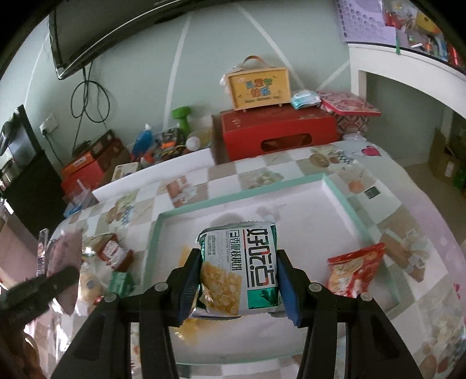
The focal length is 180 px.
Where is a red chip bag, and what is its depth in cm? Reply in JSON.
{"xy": [355, 268], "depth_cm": 13.7}
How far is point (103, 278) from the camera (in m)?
0.248
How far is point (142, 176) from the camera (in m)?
0.426
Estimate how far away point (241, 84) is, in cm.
47.6
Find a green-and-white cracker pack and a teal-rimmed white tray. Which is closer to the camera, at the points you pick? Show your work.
Green-and-white cracker pack: pixel (241, 271), depth: about 9.6 cm
Teal-rimmed white tray: pixel (343, 201), depth: about 23.0 cm
Compare the depths: 9.6 < 23.0
Closer to the camera: green-and-white cracker pack
